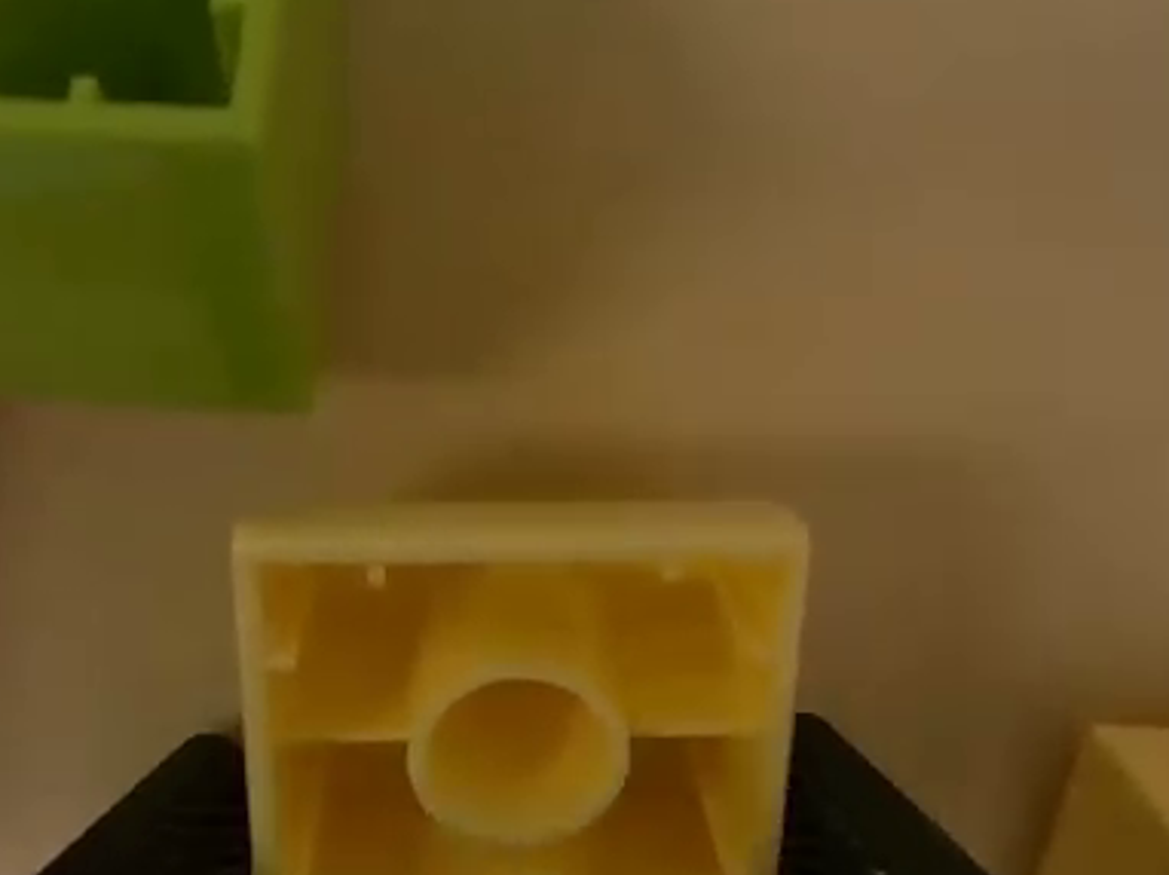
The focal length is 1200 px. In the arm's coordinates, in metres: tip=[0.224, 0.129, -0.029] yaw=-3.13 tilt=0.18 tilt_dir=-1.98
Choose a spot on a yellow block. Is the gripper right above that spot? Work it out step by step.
Yellow block: at (515, 751)
Spot straight below the gripper: (509, 790)
Offset right in the image ≈ 0.000 m
Offset up in the image ≈ 0.012 m
Image right, in the arm's axes = (cos(yaw), sin(yaw)) = (cos(-3.13), sin(-3.13)) = (-1.000, -0.012)
Image up, in the arm's axes = (-sin(yaw), cos(yaw)) = (0.012, -1.000)
Move = offset right × image right + offset up × image up = 0.000 × (-1.000, -0.012) + 0.012 × (0.012, -1.000) = (0.000, -0.012) m
New position = tip + move = (0.224, 0.129) + (0.000, -0.012) = (0.224, 0.117) m
Distance to move = √(0.000² + (-0.012)²) = 0.012 m
Lined up (within 0.02 m)? 0.012 < 0.02, so yes
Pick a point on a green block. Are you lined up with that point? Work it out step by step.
Green block: at (53, 224)
Spot straight below the gripper: (509, 790)
Offset right in the image ≈ -0.023 m
Offset up in the image ≈ 0.049 m
Image right, in the arm's axes = (cos(yaw), sin(yaw)) = (cos(-3.13), sin(-3.13)) = (-1.000, -0.012)
Image up, in the arm's axes = (-sin(yaw), cos(yaw)) = (0.012, -1.000)
Move = offset right × image right + offset up × image up = -0.023 × (-1.000, -0.012) + 0.049 × (0.012, -1.000) = (0.024, -0.049) m
New position = tip + move = (0.224, 0.129) + (0.024, -0.049) = (0.248, 0.080) m
Distance to move = √(0.024² + (-0.049)²) = 0.055 m
Lined up (within 0.02 m)? 0.055 ≥ 0.02, so no
